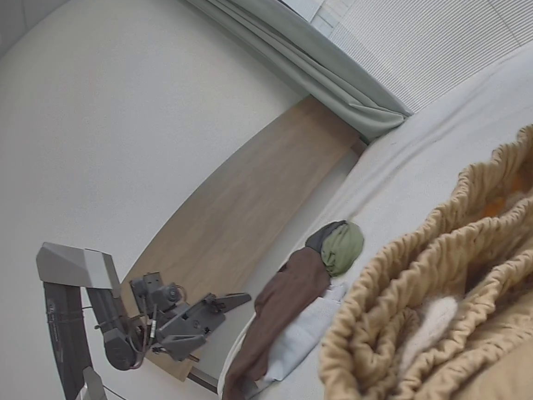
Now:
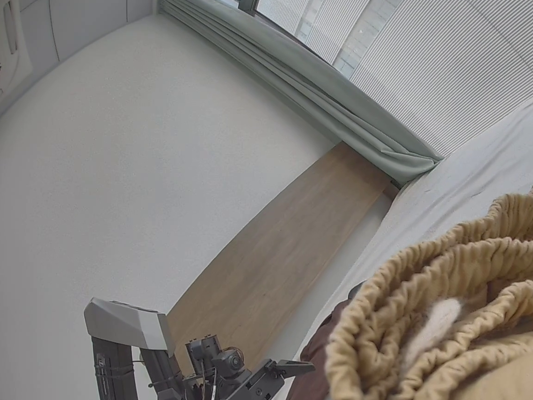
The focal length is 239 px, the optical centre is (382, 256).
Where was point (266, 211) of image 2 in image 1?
[228, 164]
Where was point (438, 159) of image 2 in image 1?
[408, 115]
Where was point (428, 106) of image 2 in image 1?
[401, 60]
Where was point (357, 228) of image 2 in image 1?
[322, 183]
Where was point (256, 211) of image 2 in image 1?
[218, 164]
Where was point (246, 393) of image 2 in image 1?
[182, 325]
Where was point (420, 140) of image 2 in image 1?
[391, 95]
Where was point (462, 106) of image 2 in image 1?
[436, 61]
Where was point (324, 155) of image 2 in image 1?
[290, 108]
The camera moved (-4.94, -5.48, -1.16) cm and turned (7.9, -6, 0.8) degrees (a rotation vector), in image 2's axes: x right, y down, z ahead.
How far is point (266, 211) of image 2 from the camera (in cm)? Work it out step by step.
Same point in image 1: (228, 164)
Lens distortion: too large to triangulate
Depth ≈ 102.1 cm
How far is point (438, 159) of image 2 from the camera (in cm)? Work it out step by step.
Same point in image 1: (408, 115)
Lens distortion: too large to triangulate
Depth ≈ 124.8 cm
